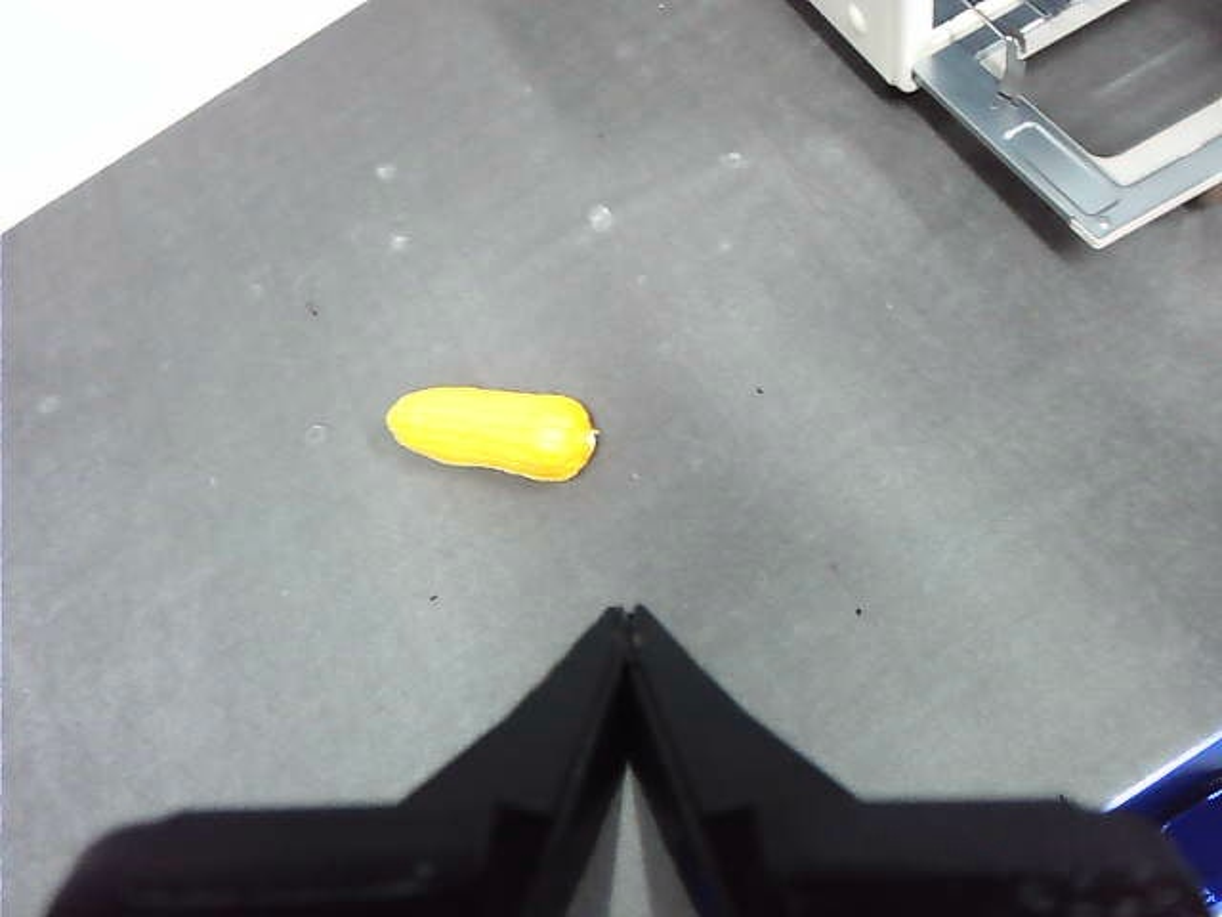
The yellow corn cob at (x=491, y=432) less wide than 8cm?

yes

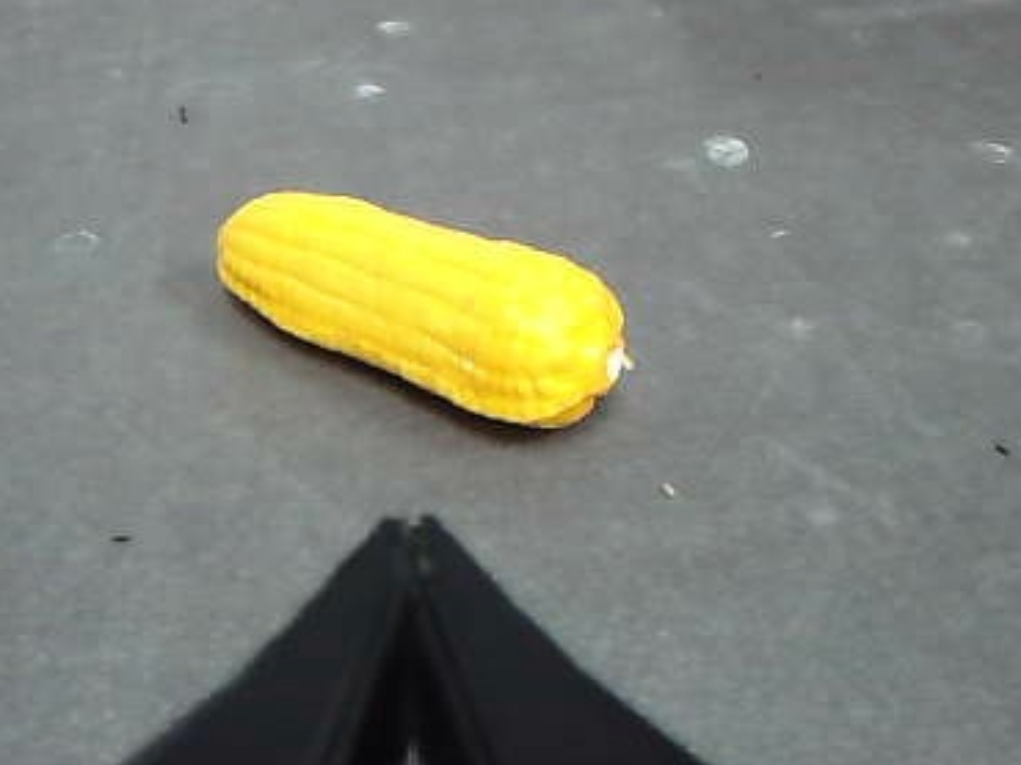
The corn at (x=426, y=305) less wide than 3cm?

no

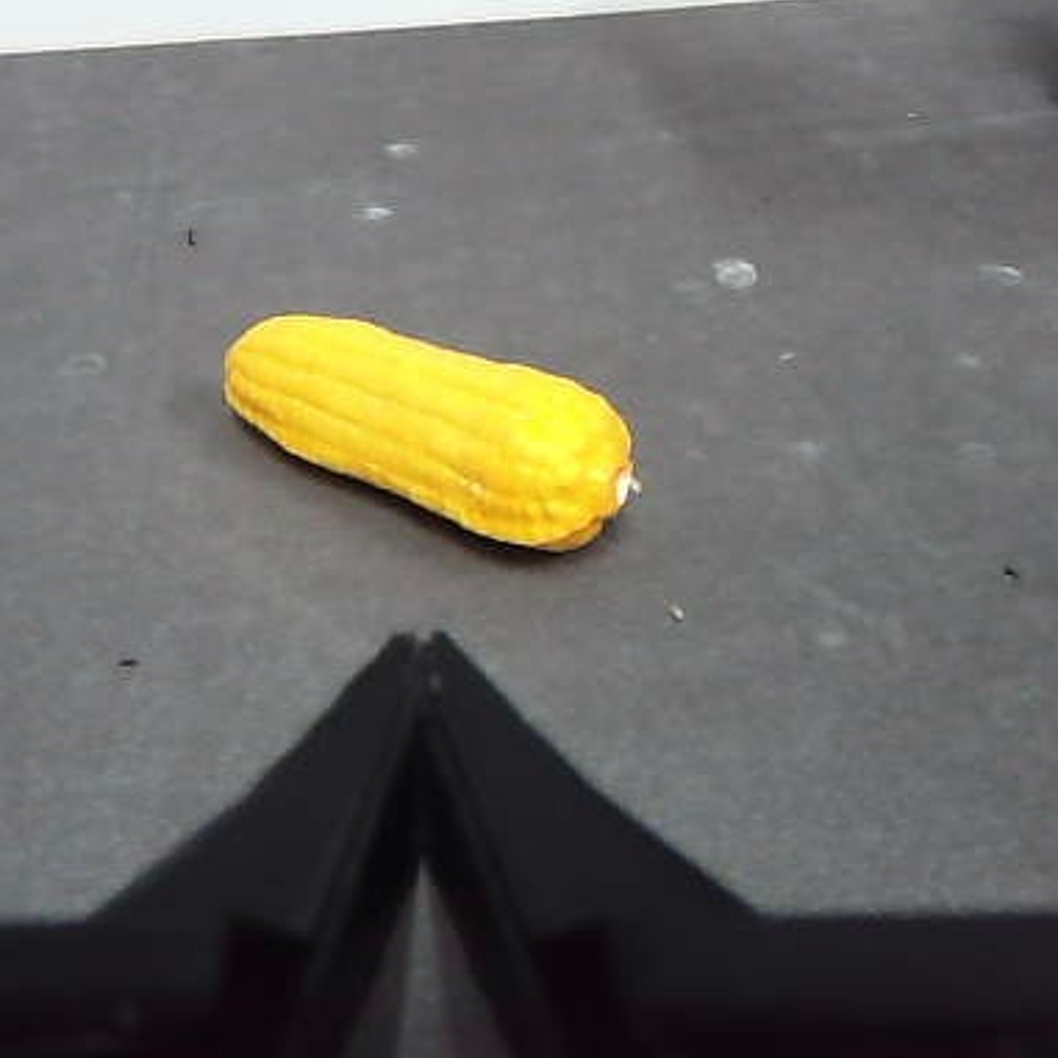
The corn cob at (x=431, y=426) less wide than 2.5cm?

no

